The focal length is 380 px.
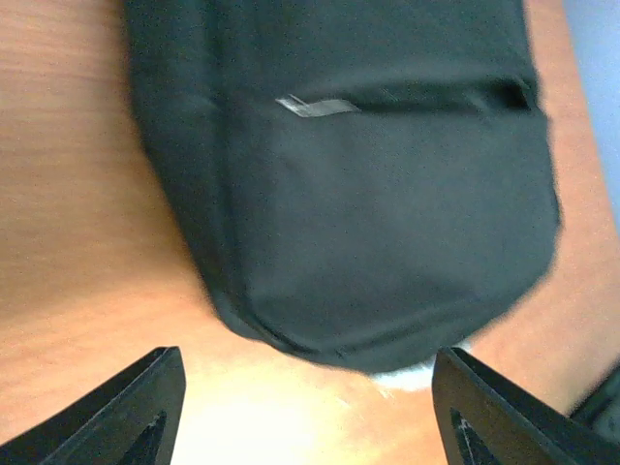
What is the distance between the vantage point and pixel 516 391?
0.227 feet

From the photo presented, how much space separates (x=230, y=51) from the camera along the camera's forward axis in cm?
15.3

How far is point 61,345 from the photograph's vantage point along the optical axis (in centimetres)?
16.0

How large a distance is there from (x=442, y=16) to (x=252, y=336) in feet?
0.586

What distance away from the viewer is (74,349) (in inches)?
6.38

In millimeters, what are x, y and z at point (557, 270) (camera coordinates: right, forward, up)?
(277, 414, -40)

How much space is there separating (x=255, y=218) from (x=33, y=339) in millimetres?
105

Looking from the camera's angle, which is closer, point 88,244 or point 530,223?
point 88,244

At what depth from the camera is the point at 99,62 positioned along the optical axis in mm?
184

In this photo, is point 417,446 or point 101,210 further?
point 417,446

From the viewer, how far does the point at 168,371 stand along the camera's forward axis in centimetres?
8.4

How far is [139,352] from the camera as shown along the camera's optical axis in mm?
176

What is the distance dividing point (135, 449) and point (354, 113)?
14.3 cm

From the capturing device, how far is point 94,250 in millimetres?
172

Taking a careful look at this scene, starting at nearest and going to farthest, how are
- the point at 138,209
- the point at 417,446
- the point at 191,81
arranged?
the point at 191,81 → the point at 138,209 → the point at 417,446

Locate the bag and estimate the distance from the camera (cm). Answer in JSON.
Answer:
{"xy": [368, 194], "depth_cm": 17.1}

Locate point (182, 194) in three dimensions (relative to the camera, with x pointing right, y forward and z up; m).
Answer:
(-0.054, 0.164, 0.018)

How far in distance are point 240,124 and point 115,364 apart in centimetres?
12.1
